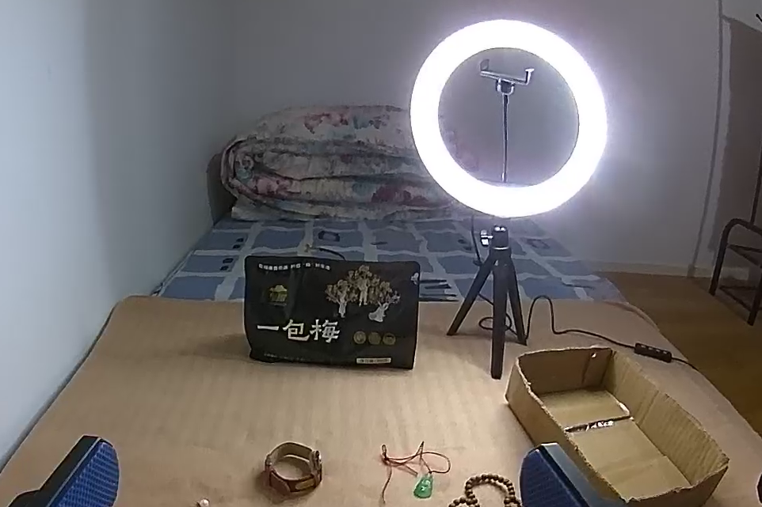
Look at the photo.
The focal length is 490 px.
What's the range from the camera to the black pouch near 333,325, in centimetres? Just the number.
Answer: 65.2
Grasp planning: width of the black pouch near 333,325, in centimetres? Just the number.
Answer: 14.5
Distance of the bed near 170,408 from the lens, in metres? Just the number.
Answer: 0.568
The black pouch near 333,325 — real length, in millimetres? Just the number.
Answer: 234
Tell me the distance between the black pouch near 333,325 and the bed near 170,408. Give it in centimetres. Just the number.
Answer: 23.8
